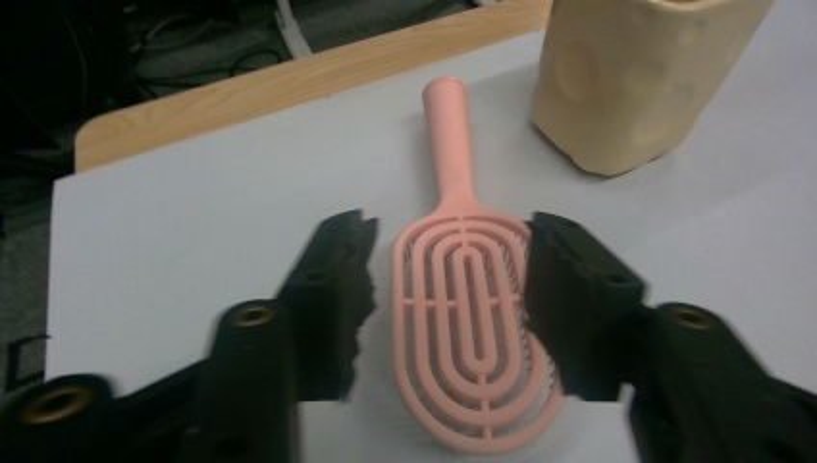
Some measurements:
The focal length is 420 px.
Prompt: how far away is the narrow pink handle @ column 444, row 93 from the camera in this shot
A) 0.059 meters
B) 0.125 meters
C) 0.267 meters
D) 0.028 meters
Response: C)

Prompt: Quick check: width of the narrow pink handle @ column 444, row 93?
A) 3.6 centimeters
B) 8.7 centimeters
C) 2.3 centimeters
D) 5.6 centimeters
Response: C)

